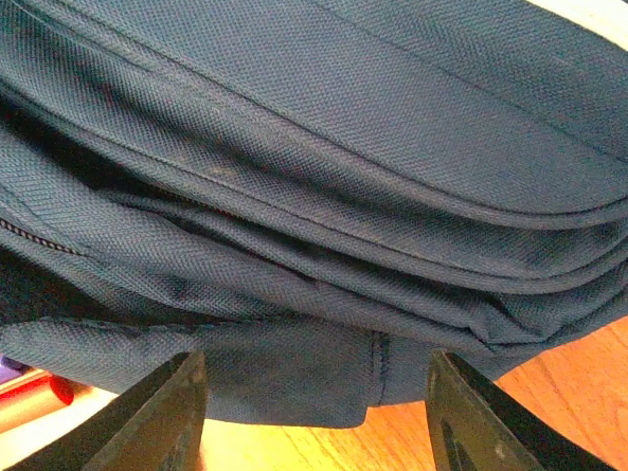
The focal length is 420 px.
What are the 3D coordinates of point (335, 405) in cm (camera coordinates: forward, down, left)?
(12.6, 5.1, -0.6)

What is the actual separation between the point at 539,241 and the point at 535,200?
1.4 centimetres

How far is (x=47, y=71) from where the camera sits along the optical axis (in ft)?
0.295

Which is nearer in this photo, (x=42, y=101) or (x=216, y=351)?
(x=42, y=101)

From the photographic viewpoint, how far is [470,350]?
118 mm

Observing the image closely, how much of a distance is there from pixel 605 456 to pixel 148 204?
18.2 centimetres

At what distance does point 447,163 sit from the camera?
9.9cm

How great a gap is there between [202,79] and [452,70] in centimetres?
5.7

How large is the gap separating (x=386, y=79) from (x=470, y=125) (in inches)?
0.93

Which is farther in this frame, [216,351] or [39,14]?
[216,351]

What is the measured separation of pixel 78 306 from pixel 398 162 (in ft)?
0.302

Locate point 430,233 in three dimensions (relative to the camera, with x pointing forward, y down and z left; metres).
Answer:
(0.106, -0.001, -0.030)

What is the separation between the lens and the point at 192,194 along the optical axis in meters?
0.098

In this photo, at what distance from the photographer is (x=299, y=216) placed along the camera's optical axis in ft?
0.331

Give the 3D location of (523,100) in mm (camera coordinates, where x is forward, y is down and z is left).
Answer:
(100, -33, -51)

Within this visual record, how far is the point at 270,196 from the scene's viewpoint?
3.91 inches

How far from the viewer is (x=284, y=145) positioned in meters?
0.094

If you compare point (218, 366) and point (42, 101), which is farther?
point (218, 366)

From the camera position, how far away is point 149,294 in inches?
4.13

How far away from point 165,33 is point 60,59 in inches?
0.98

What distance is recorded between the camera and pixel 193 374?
3.40 inches
